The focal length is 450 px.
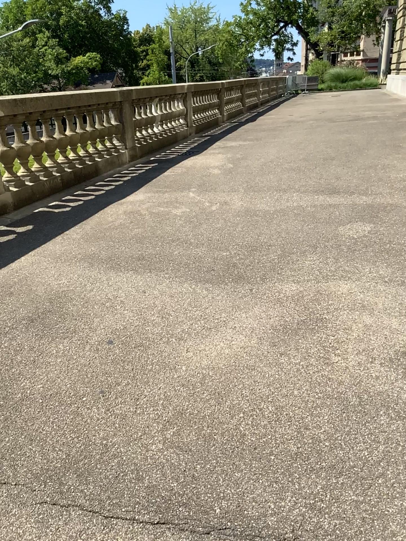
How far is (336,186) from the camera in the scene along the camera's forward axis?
4.73 meters

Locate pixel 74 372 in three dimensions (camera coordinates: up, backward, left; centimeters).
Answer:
(-48, -199, 57)

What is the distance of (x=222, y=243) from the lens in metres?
3.43

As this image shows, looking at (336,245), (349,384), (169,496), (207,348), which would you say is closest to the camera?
(169,496)

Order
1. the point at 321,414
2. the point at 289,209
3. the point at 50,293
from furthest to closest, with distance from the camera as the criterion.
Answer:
the point at 289,209
the point at 50,293
the point at 321,414

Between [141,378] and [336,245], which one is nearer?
[141,378]

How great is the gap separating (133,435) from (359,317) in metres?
1.31

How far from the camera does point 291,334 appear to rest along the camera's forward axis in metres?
2.21

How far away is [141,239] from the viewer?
3619 millimetres

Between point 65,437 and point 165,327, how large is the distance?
0.83 m

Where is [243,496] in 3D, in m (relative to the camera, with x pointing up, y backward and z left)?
(-0.70, -1.36, -0.12)

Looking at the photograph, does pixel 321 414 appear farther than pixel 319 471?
Yes

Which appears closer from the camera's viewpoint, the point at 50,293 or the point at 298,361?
the point at 298,361

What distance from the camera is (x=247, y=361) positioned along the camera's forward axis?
2.02 meters

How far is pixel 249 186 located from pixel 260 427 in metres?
3.64

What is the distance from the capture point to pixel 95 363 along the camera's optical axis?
80.7 inches

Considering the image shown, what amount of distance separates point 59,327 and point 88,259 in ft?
3.18

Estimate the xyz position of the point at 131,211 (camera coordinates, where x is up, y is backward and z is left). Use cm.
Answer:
(52, -439, 69)

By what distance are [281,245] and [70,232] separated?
1.84 metres

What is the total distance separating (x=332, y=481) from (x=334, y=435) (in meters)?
0.20

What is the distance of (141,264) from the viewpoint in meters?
3.14

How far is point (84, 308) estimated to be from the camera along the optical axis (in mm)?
2561

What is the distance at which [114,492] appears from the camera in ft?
4.54
